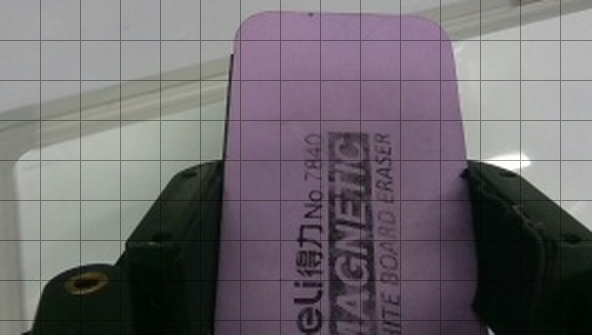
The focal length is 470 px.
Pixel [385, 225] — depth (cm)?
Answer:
8.3
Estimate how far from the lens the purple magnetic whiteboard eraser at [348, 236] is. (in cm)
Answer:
8.2
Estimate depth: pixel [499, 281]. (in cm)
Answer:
7.4
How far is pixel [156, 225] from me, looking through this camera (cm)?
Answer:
7.0
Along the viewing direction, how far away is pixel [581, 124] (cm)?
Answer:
16.1
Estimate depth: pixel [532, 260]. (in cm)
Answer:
6.6
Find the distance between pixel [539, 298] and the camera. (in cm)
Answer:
6.5
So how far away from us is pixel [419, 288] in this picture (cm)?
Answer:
7.9
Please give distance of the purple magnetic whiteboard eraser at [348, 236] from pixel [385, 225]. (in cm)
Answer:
0.7
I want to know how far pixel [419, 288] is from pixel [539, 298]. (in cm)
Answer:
1.9
